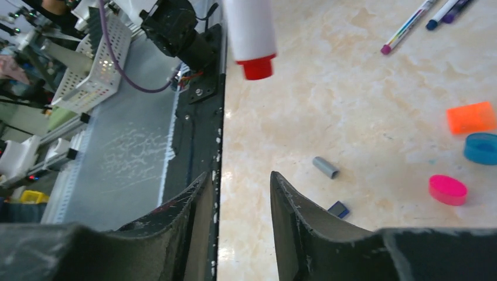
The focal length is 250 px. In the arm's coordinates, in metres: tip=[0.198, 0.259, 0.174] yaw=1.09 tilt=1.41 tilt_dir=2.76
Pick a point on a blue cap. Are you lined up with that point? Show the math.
Blue cap: at (480, 148)
Going straight down, the gripper lands at: (325, 226)
Error right in the image ~ 0.143 m
Error up in the image ~ 0.041 m
Image right, in the arm's axes = (cos(yaw), sin(yaw)) = (cos(1.09), sin(1.09)) = (0.462, 0.887)
Image up, in the arm's axes = (-sin(yaw), cos(yaw)) = (-0.887, 0.462)
Move = error right * image right + error up * image up = 0.143 * (0.462, 0.887) + 0.041 * (-0.887, 0.462) = (0.030, 0.146) m
Goal = tip + move = (0.198, 0.259) + (0.030, 0.146) = (0.228, 0.405) m
Length of the move = sqrt(0.030**2 + 0.146**2) = 0.149 m
Lined up (within 0.02 m)? 0.149 >= 0.02, so no
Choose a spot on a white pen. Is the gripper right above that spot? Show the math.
White pen: at (432, 24)
Going straight down, the gripper lands at: (325, 226)
Error right in the image ~ 0.160 m
Error up in the image ~ 0.204 m
Image right, in the arm's axes = (cos(yaw), sin(yaw)) = (cos(1.09), sin(1.09)) = (0.462, 0.887)
Image up, in the arm's axes = (-sin(yaw), cos(yaw)) = (-0.887, 0.462)
Move = error right * image right + error up * image up = 0.160 * (0.462, 0.887) + 0.204 * (-0.887, 0.462) = (-0.107, 0.236) m
Goal = tip + move = (0.198, 0.259) + (-0.107, 0.236) = (0.091, 0.495) m
Length of the move = sqrt((-0.107)**2 + 0.236**2) = 0.259 m
Lined up (within 0.02 m)? 0.259 >= 0.02, so no
